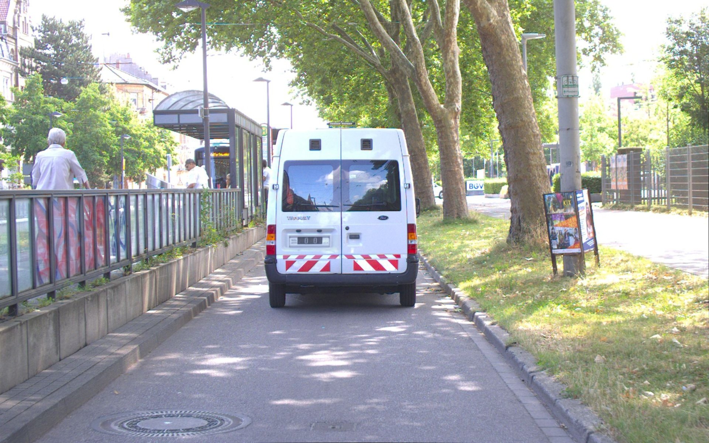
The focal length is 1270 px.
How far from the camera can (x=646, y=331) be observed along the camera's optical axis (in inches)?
466

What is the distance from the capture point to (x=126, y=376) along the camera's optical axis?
1027 cm

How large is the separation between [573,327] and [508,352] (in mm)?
937

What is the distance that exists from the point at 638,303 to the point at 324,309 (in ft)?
13.1

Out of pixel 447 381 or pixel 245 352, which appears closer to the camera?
pixel 447 381

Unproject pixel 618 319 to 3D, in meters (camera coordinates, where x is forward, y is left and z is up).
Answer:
(13.01, -2.74, -1.05)

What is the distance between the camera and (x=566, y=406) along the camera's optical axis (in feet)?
28.2

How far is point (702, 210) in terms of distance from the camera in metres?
35.0

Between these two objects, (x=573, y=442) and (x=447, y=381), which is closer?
(x=573, y=442)

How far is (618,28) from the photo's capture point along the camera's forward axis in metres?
47.9

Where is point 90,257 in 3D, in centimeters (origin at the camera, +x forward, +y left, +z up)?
(1180, 244, -37)

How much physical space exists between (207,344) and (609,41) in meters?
39.6

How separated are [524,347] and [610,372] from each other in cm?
186

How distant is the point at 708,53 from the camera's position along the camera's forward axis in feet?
141

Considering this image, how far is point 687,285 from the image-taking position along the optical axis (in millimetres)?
15417

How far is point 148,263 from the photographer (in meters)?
15.2

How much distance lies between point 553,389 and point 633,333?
9.27ft

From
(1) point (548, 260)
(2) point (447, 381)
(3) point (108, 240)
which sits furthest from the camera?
(1) point (548, 260)

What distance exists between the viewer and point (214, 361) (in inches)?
443

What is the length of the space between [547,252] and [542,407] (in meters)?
11.8

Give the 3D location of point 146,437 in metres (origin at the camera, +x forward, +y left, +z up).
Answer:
(7.92, 1.29, -1.37)

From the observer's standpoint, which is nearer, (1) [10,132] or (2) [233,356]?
(2) [233,356]

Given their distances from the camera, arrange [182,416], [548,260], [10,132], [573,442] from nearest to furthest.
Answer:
1. [573,442]
2. [182,416]
3. [548,260]
4. [10,132]
